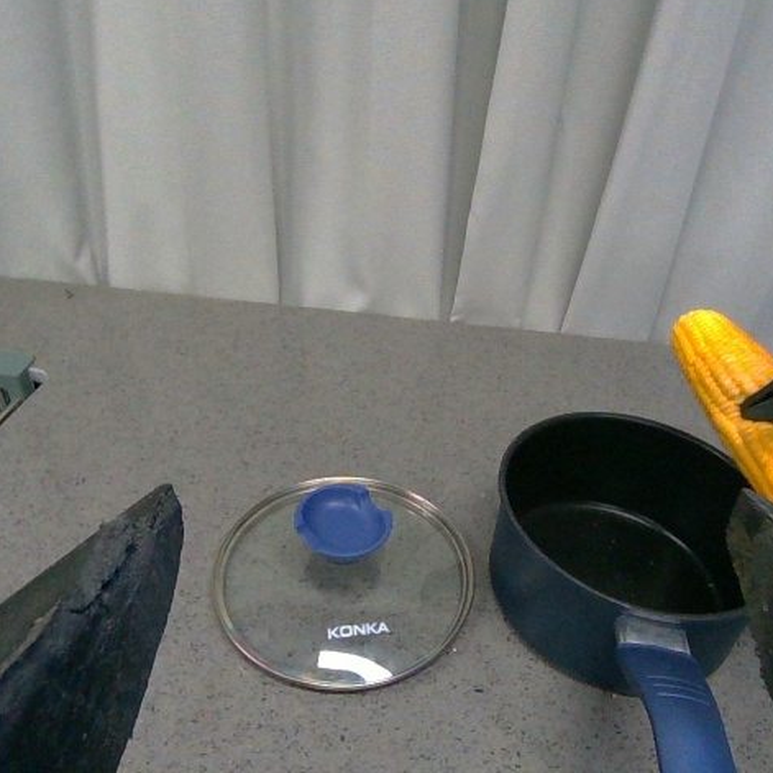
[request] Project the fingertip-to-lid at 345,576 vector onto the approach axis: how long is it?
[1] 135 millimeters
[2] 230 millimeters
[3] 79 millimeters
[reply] [2]
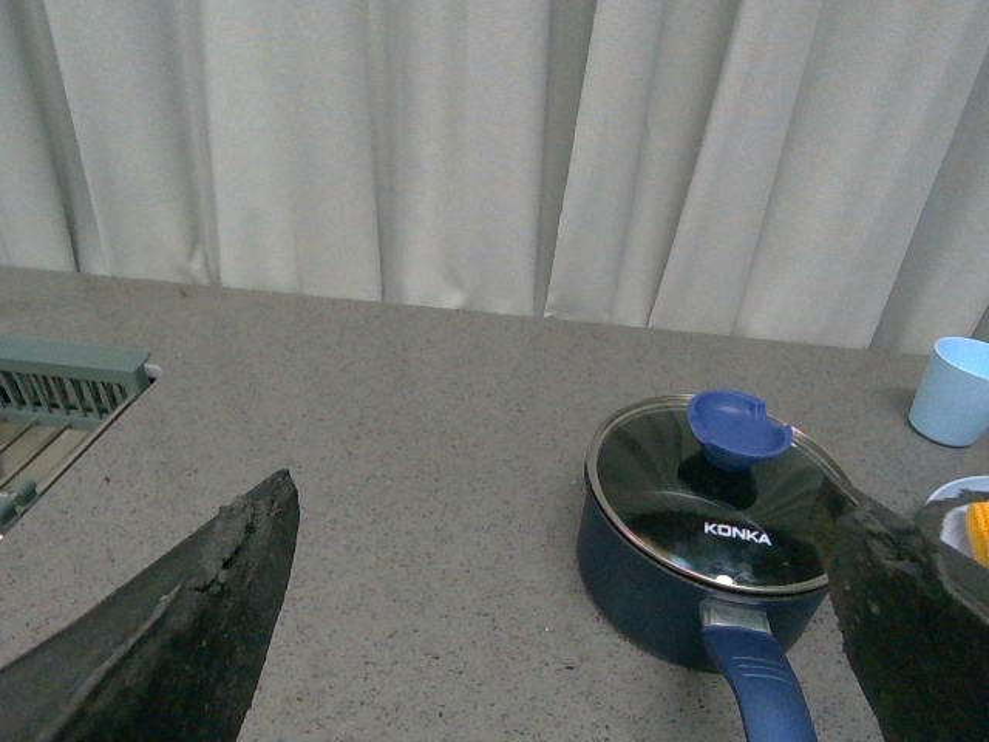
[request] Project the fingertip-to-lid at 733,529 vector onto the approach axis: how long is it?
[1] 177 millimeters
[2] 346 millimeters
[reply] [1]
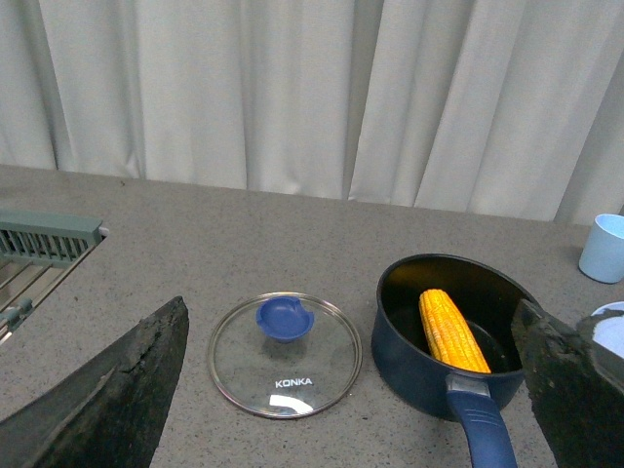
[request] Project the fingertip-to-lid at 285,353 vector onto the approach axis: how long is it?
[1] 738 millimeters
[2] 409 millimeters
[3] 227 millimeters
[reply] [3]
